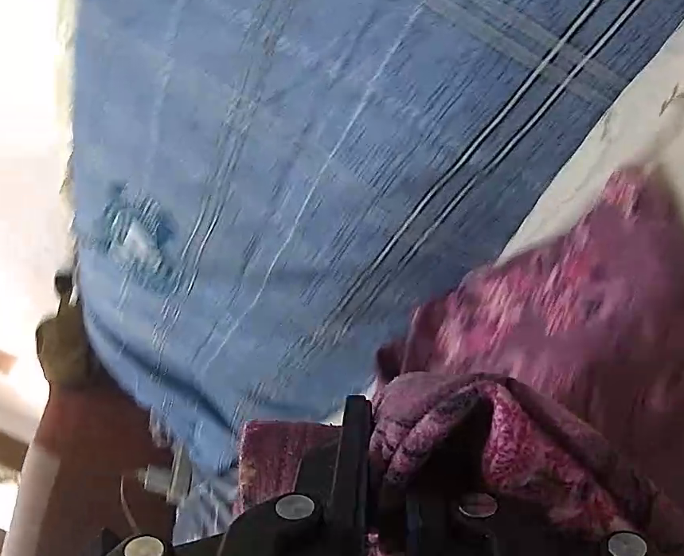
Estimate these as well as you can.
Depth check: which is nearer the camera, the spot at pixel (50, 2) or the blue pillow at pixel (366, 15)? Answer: blue pillow at pixel (366, 15)
